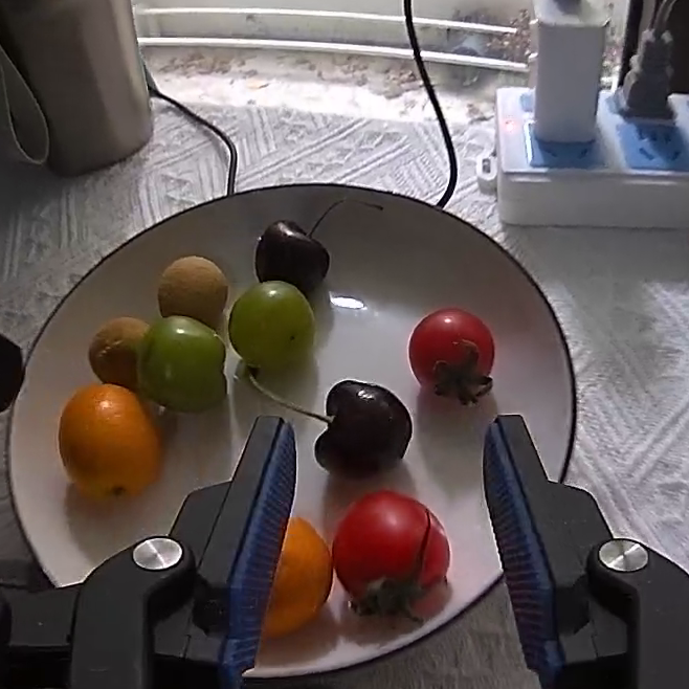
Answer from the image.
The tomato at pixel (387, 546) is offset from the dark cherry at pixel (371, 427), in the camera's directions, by 5 millimeters right, 22 millimeters down and 32 millimeters back.
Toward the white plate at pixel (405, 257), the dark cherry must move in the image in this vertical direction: up.
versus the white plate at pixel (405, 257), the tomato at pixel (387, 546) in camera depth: closer
